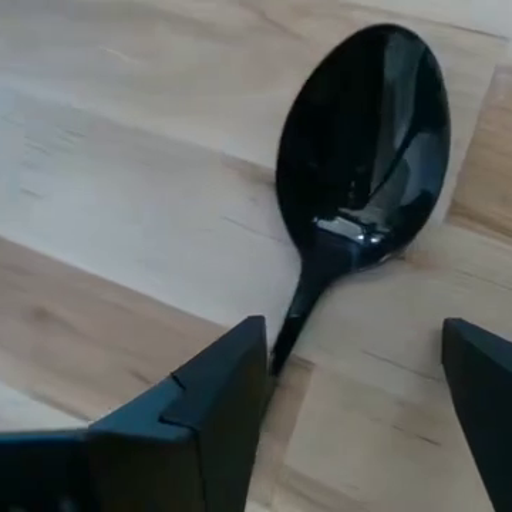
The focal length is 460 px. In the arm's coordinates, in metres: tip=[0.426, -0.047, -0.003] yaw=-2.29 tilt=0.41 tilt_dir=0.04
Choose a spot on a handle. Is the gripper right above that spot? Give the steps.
Handle: pixel (290, 320)
Where the gripper would land: (373, 332)
Gap right in the image ≈ -0.020 m
Gap up in the image ≈ 0.003 m
Image right, in the arm's axes = (cos(yaw), sin(yaw)) = (cos(-2.29), sin(-2.29)) = (-0.659, -0.752)
Image up, in the arm's axes = (-sin(yaw), cos(yaw)) = (0.752, -0.659)
Move = gap right · image right + gap up · image up = -0.020 · (-0.659, -0.752) + 0.003 · (0.752, -0.659) = (0.015, 0.013) m
Goal = tip + move = (0.426, -0.047) + (0.015, 0.013) = (0.441, -0.034) m
Length of the move = √(0.015² + 0.013²) = 0.01985 m
Lined up (within 0.02 m)? 0.01985 < 0.02, so yes
